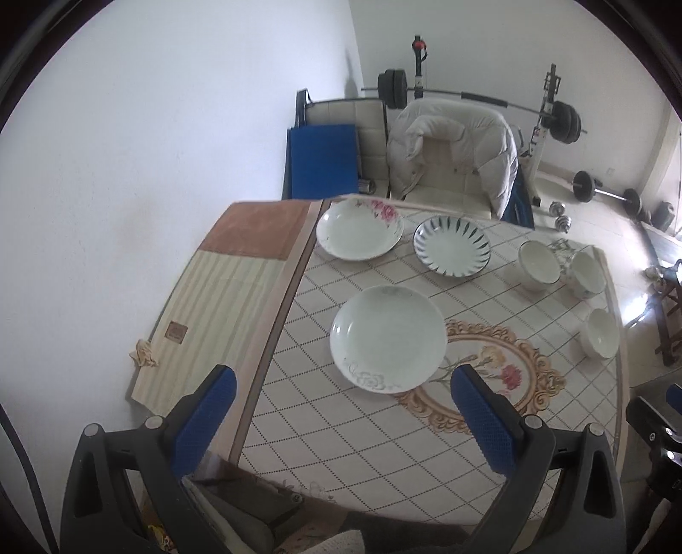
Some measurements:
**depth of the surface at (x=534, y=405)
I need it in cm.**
around 34.2 cm

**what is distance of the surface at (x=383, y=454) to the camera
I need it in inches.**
around 14.2 in

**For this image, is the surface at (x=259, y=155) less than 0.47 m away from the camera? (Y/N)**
N

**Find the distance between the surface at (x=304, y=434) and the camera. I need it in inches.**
around 15.6 in

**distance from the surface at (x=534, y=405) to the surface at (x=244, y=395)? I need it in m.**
around 0.542 m

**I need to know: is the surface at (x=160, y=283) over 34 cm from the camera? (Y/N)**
Y

